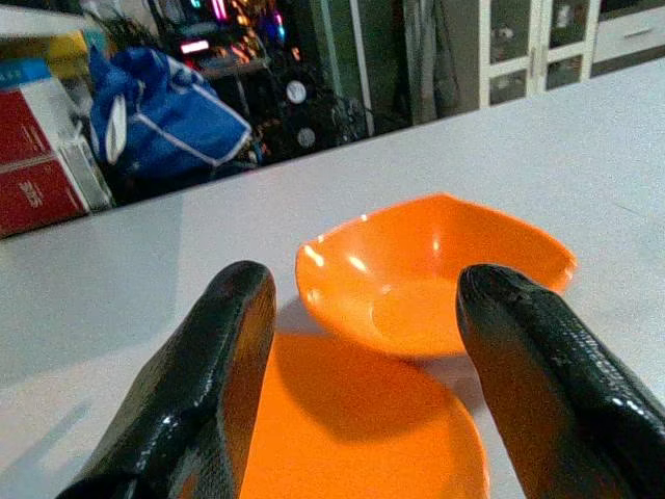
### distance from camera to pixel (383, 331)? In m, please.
0.308

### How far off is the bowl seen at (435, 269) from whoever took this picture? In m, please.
0.344

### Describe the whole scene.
An orange bowl and a flat orange item rest on a pale tabletop, with two dark gripper fingers reaching in from the bottom of the view. Behind the table are a blue bag-like item, red and white boxes on the left, some colorful lights, and pale cabinets with glass panes.

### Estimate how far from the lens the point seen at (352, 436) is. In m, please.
0.239

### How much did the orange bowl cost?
The photo can't tell us its price.

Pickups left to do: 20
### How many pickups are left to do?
20 pickups

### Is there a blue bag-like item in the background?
Yes, a blue bag-like item is in the background.

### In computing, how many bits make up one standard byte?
Eight bits

